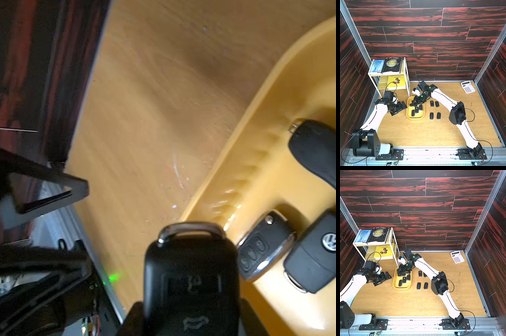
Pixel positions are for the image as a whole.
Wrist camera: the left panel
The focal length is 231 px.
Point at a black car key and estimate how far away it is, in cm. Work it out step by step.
Pixel: (191, 291)
Opposite edges: (143, 306), (239, 306)
Apparent size = 239 - 143 = 96 px
Actual size: about 3.1 cm
Distance from the camera = focal length * actual size / apparent size = 231 * 3.1 / 96 = 7.5 cm
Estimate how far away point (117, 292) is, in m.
0.397
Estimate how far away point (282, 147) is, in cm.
19.3
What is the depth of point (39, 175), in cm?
18.4
